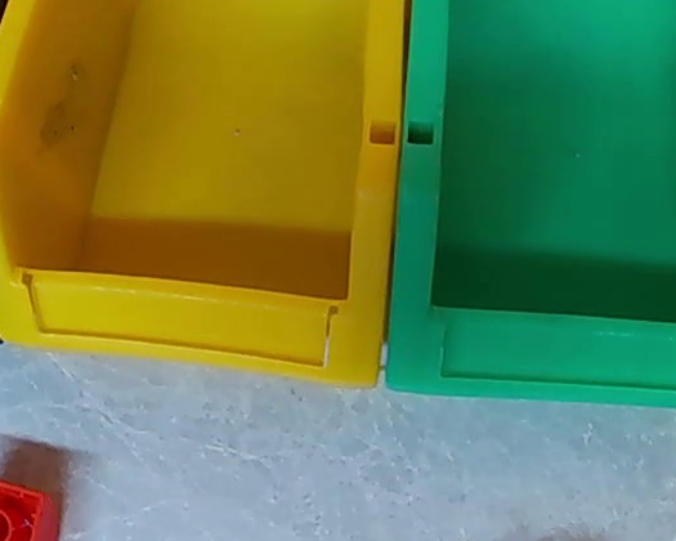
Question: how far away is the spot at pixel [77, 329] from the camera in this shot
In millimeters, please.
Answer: Approximately 255 mm.

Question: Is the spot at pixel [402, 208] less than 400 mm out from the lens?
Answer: Yes

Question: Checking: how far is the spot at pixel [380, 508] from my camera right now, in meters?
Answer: I'd estimate 0.269 m.

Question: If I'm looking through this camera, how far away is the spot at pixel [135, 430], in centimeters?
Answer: About 28.1 cm from the camera.

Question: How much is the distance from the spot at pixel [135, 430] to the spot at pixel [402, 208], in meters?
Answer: That's roughly 0.126 m.

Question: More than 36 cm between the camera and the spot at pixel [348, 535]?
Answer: No

